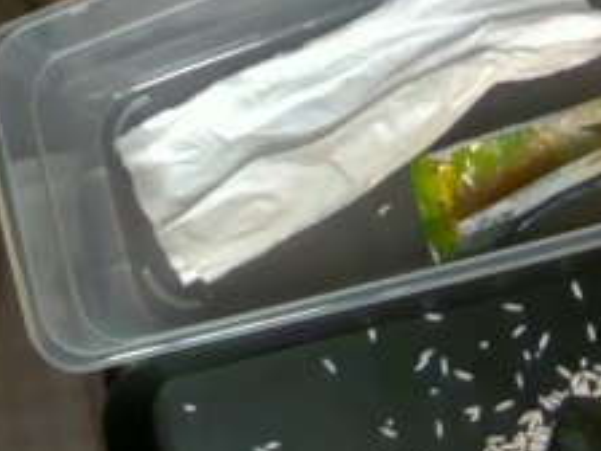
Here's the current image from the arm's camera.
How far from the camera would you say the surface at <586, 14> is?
It's 0.364 m away.
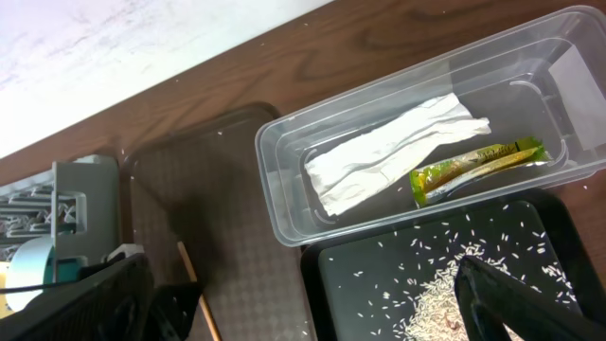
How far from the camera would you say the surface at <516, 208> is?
It's 0.324 m away.
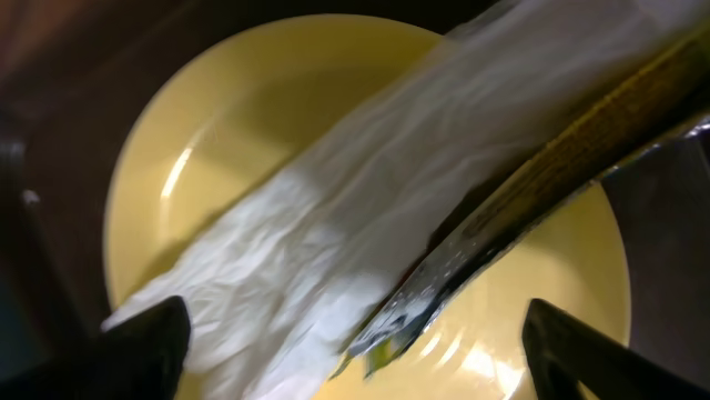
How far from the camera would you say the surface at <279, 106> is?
It's 0.136 m away.
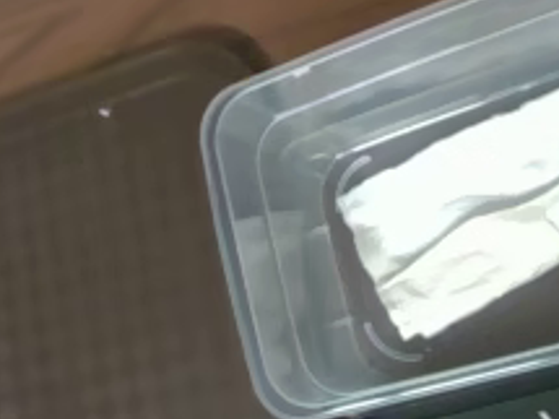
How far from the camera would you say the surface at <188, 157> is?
It's 0.451 m away.
